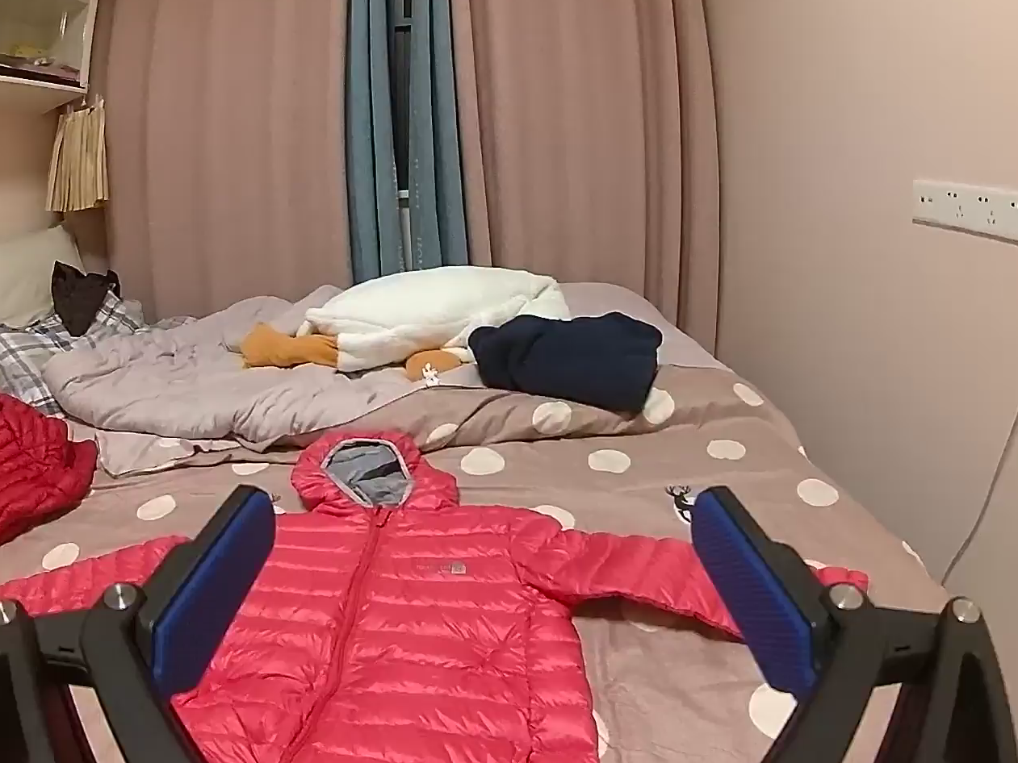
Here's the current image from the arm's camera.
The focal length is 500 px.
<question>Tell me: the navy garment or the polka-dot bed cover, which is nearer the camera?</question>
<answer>The polka-dot bed cover.</answer>
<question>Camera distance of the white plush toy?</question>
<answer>39.0 inches.</answer>
